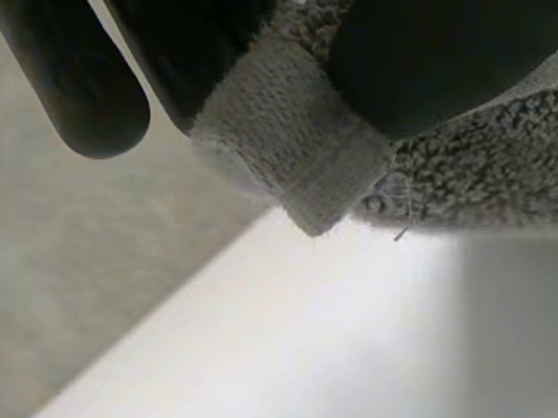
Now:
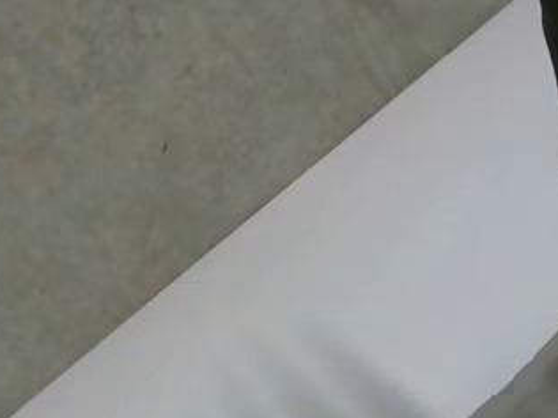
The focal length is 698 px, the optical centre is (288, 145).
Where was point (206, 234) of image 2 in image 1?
[253, 203]
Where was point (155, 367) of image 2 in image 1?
[211, 331]
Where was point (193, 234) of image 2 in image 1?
[241, 203]
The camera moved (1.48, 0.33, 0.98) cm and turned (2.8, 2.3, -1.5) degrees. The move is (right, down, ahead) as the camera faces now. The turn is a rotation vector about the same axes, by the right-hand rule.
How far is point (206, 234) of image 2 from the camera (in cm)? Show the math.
Match in image 1: (253, 203)
Lens distortion: small
With the camera's turn undone = (253, 203) rotated by (-2.8, -2.3, 1.5) degrees = (223, 236)
Disparity in x = 223 − 206 = 17 px
Pixels from centre = 223 − 288 = -65 px
Depth = (focal length × move right − pixels from centre × move ahead) ÷ disparity = (698 × 1.48 − (-65) × 0.98) ÷ 17 = (1033.04 − (-63.7)) ÷ 17 = 1096.74 ÷ 17 = 64.5 cm
